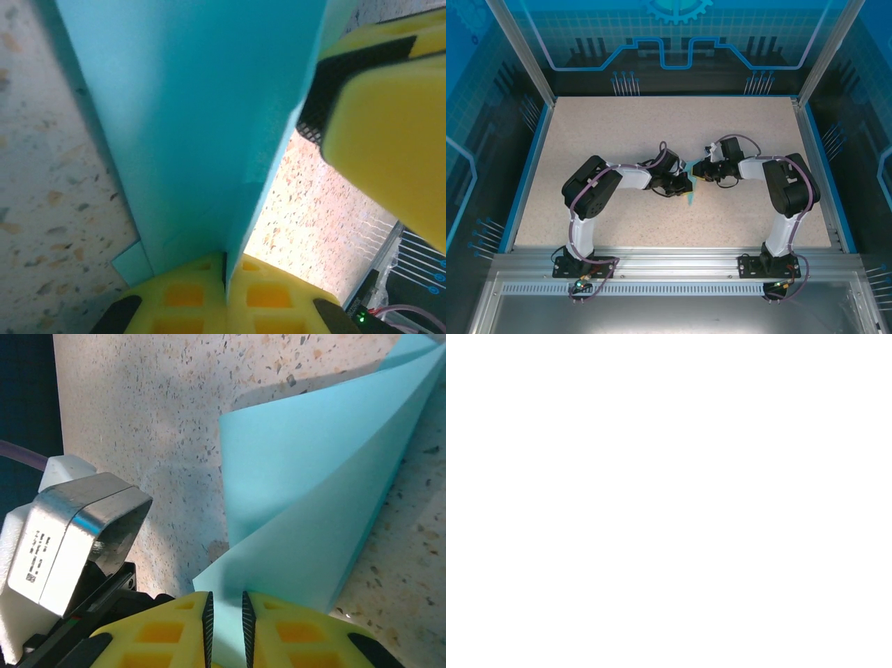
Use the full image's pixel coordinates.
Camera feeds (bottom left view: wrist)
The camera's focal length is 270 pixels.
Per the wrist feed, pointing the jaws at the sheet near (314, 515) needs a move up.
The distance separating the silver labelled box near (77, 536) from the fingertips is 5 centimeters.
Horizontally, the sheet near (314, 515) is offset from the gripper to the right.
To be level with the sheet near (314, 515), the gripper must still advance 1 centimeter.
